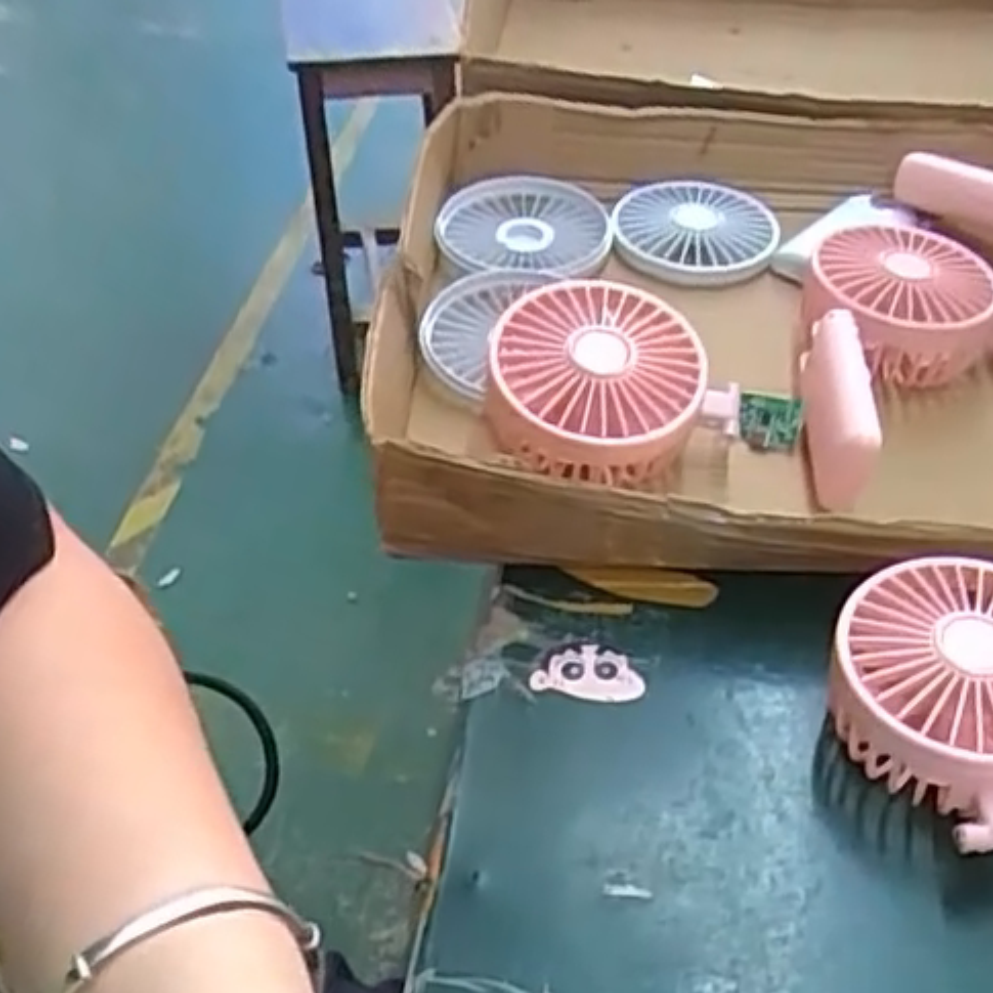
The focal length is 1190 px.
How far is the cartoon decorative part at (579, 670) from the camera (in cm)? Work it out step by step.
Endpoints: (531, 672), (645, 692)
True span: about 4.2 cm
Span in pixels = sqrt((645 - 531)^2 + (692 - 672)^2) = 116 px
Distance = focal length * true span / span in pixels = 1190 * 4.2 / 116 = 43.1 cm
